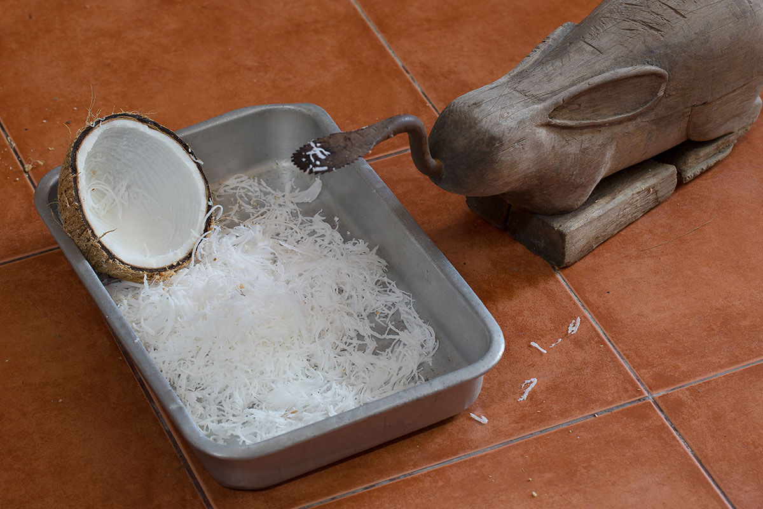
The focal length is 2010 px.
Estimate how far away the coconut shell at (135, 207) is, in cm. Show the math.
Edge pixels: (135, 113), (135, 282)
Real size ≈ 11.8 cm
Size in pixels = 282 − 113 = 169 px
Distance = focal length × real size ÷ size in pixels = 2010 × 11.8 ÷ 169 = 140.3 cm
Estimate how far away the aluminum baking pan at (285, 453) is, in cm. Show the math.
Edge pixels: (179, 129), (386, 443)
Real size ≈ 26.3 cm
Size in pixels = √((386 − 179)² + (443 − 129)²) = 376 px
Distance = focal length × real size ÷ size in pixels = 2010 × 26.3 ÷ 376 = 140.6 cm
